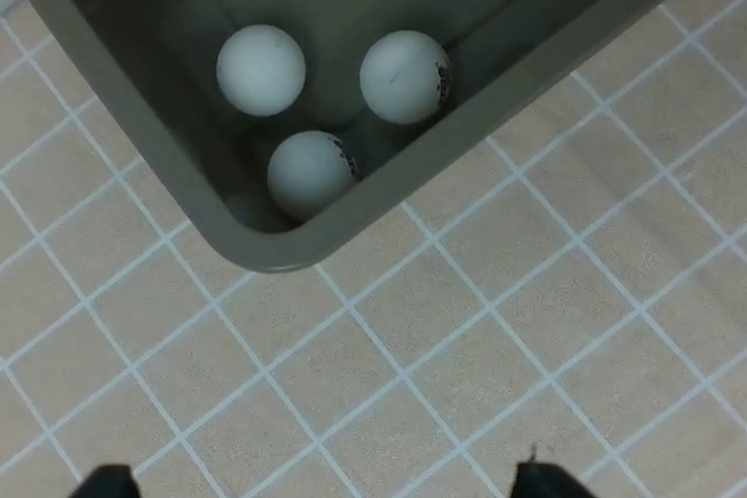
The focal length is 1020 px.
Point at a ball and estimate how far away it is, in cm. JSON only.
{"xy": [263, 61], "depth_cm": 44.1}
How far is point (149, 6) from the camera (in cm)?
49.7
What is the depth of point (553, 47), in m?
0.37
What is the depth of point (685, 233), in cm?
43.7
